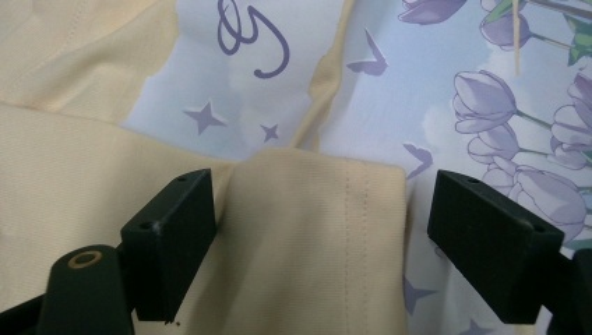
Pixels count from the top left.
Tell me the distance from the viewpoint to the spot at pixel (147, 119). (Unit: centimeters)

11.1 cm

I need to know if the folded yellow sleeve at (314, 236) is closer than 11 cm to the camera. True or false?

true

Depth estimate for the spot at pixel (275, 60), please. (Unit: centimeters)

11.6 cm

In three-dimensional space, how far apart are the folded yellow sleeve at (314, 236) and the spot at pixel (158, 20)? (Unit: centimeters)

10.2 cm

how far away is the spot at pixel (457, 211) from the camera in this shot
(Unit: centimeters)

7.9 cm

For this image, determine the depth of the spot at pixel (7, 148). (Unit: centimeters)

10.6 cm

